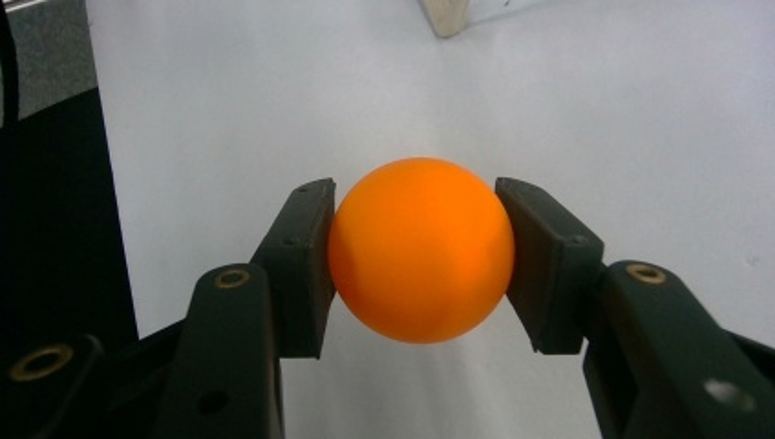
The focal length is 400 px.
check: width of the smooth orange ball < 1.9 cm? Write 1 for yes and 0 for no.
0
Give me the range from the camera to the smooth orange ball. I need it in cm.
around 8.4 cm
